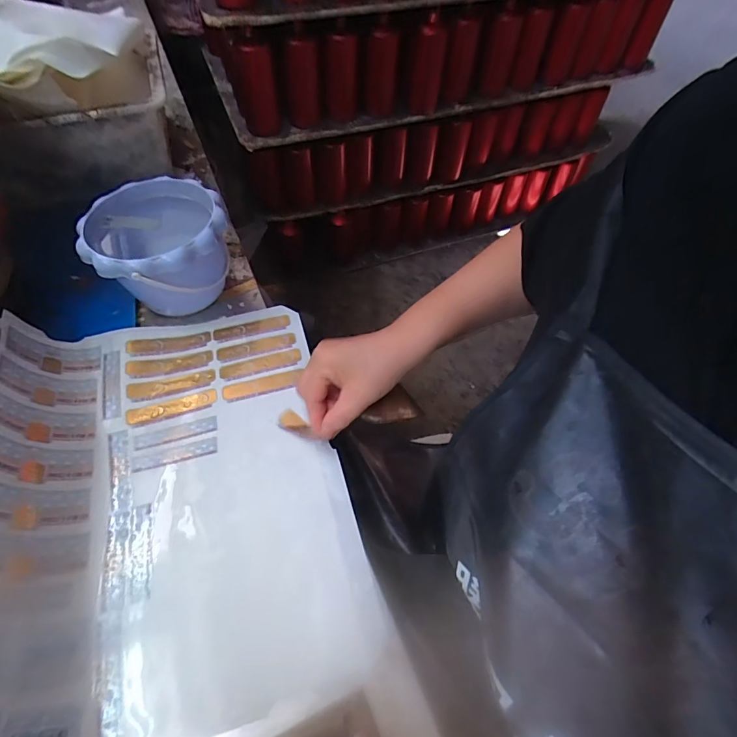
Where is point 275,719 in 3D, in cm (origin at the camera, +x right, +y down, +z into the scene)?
(-7.0, 26.4, 31.8)

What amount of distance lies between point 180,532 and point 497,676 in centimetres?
29.4

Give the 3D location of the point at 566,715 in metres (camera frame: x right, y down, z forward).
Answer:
(0.100, 0.176, 0.215)

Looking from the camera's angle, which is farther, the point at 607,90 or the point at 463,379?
the point at 607,90

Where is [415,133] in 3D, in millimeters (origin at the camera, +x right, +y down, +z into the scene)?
(123, -621, 1119)

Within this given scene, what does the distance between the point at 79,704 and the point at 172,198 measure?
0.499 m

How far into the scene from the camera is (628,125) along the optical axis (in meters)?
1.394

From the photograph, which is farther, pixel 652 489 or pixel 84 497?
pixel 84 497

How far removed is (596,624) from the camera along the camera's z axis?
214mm

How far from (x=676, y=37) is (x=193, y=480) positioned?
66.66 inches

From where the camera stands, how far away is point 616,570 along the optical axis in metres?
0.211

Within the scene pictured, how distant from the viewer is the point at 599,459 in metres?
0.222

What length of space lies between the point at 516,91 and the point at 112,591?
1.334 meters

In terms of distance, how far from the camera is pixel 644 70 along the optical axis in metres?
1.258

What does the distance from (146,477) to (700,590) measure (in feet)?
1.423

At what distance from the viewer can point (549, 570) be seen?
0.748 ft

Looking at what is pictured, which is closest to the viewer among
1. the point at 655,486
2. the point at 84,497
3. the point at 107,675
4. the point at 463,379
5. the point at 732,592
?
the point at 732,592

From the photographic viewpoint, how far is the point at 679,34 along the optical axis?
1202 millimetres

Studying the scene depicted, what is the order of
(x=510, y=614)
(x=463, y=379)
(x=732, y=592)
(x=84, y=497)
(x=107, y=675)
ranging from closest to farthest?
(x=732, y=592)
(x=510, y=614)
(x=107, y=675)
(x=84, y=497)
(x=463, y=379)

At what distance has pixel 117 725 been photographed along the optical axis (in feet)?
1.007

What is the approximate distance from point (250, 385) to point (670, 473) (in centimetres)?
39.4

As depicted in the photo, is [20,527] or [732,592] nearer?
[732,592]

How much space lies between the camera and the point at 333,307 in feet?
4.237
